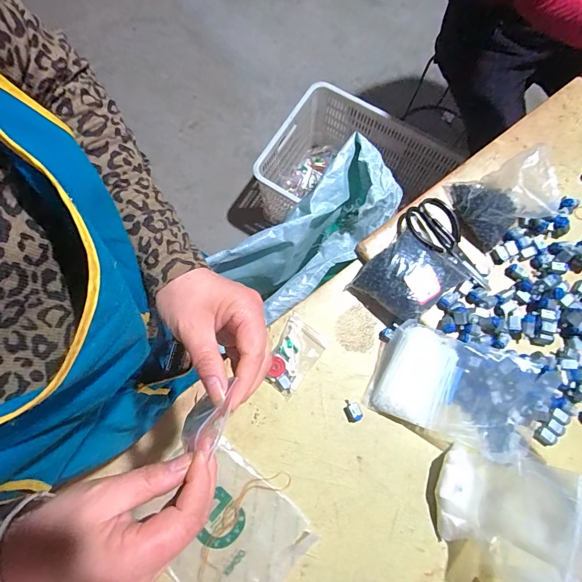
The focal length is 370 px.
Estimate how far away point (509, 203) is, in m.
0.584
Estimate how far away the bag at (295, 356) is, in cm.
62.2
